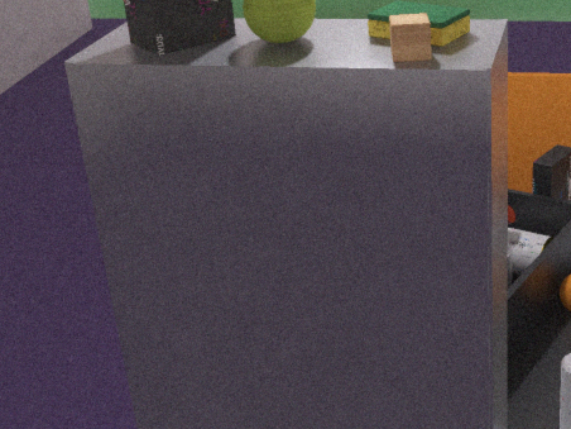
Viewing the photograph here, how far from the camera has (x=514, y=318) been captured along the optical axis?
142.6cm

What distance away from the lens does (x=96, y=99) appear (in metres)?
1.01

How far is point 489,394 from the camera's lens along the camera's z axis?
1040 millimetres

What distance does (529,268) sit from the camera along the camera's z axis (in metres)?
1.46

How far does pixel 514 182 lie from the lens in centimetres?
201.4

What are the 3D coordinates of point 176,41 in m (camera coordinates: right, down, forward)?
(-0.109, -0.175, 1.010)

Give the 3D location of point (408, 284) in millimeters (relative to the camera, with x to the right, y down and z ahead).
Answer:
(126, 71, 1007)

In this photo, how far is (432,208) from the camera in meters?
0.96

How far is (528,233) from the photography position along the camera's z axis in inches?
64.91

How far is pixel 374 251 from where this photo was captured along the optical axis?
1.00 m

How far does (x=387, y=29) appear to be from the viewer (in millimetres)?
984

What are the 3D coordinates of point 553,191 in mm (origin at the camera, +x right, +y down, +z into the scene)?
(470, -39, 1696)
